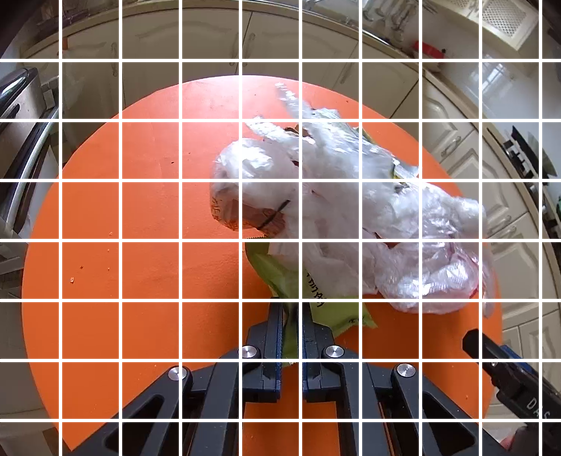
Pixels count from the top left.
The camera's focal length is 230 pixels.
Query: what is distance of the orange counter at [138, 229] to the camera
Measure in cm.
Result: 16.8
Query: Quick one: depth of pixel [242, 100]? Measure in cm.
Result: 27.8
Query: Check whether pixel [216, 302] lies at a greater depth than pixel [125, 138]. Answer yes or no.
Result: no
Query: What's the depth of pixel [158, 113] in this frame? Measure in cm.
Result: 23.5
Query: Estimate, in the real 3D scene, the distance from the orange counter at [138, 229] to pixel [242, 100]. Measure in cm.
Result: 20.9
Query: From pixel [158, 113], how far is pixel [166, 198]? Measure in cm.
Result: 13.2
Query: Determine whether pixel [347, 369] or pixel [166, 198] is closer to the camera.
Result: pixel [347, 369]
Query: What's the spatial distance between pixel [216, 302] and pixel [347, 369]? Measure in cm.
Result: 11.4
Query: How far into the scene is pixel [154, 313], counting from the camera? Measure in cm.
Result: 13.9
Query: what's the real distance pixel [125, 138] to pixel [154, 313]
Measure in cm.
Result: 18.8
